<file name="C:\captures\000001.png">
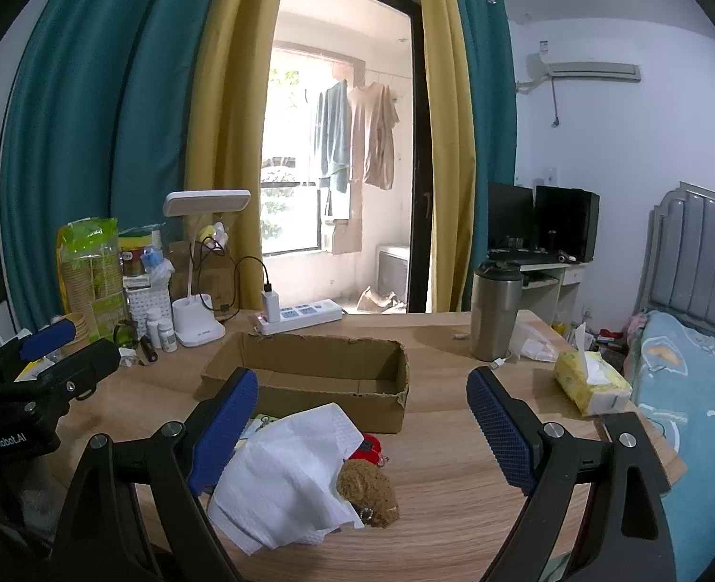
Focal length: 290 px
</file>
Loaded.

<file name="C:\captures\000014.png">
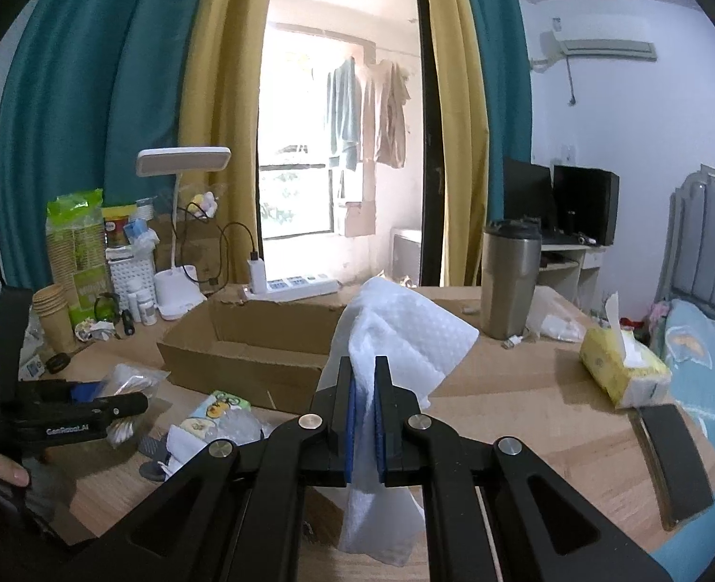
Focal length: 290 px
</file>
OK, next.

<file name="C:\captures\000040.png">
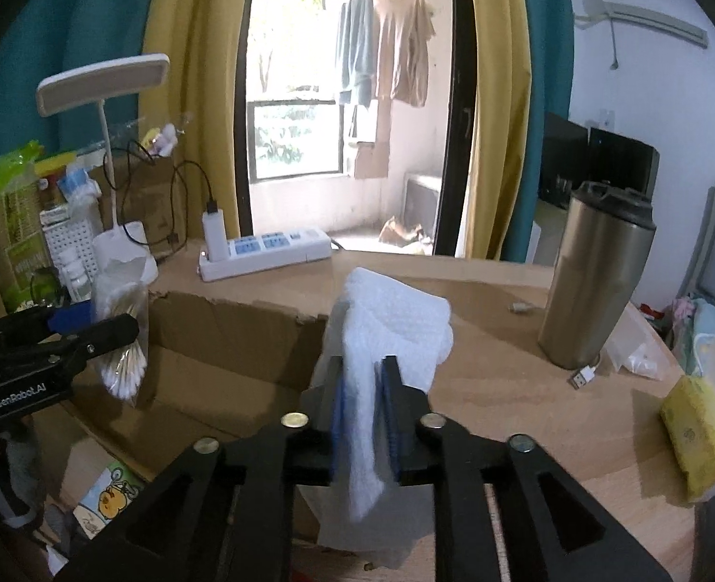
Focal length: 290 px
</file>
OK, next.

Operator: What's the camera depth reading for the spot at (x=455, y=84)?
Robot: 849 millimeters.
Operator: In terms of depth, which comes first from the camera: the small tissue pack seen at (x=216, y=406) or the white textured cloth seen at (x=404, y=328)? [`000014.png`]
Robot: The white textured cloth.
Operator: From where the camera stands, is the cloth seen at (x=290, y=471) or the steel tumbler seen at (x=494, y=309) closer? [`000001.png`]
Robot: The cloth.
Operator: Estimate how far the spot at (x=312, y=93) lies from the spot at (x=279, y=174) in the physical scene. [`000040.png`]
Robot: 692 millimeters.
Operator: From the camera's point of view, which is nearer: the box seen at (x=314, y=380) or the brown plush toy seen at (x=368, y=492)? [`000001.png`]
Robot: The brown plush toy.
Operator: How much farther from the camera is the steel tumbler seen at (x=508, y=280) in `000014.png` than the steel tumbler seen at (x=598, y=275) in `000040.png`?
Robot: 182 millimeters.
